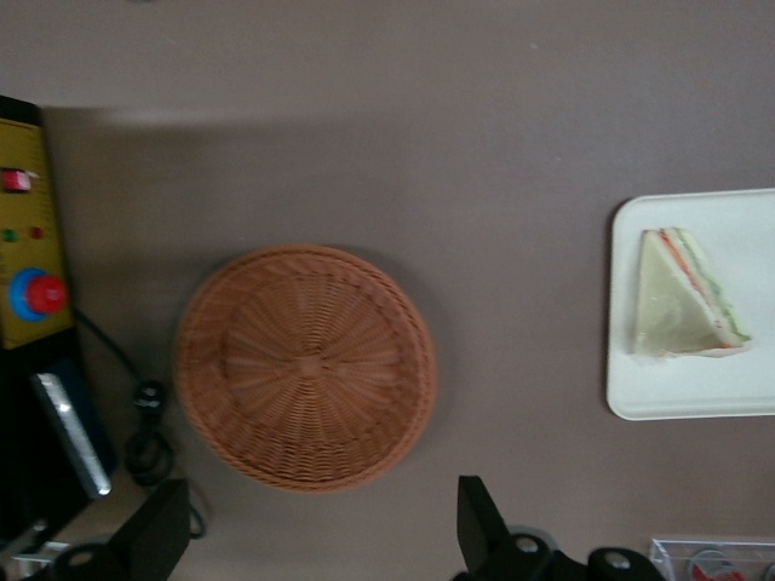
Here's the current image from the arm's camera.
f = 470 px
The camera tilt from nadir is 11 degrees.
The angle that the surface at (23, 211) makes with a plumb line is 4 degrees.
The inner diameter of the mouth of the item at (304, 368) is 27 cm.
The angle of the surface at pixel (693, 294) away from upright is 86 degrees.
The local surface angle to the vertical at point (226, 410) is 41 degrees.
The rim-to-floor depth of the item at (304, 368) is 4 cm.
